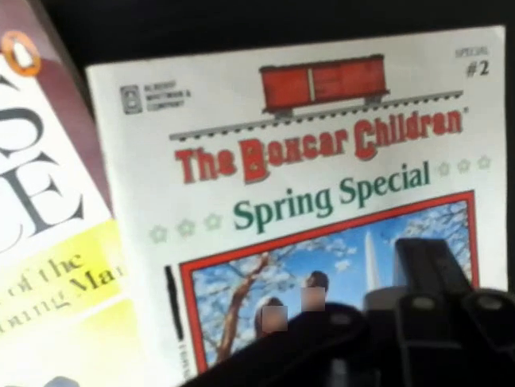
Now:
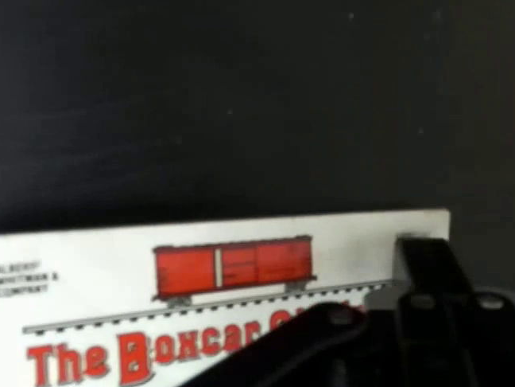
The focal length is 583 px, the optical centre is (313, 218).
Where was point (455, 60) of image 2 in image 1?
out of view
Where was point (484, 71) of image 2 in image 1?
out of view
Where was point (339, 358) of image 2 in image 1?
on the gripper
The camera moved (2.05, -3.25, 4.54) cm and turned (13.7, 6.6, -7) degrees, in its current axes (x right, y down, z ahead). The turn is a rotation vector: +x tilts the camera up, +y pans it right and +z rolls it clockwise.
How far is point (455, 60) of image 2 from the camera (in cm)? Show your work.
Same point in image 1: out of view, so can't triangulate
Estimated depth ≈ 19.0 cm
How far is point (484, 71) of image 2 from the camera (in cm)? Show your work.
Same point in image 1: out of view, so can't triangulate
Estimated depth ≈ 19.4 cm
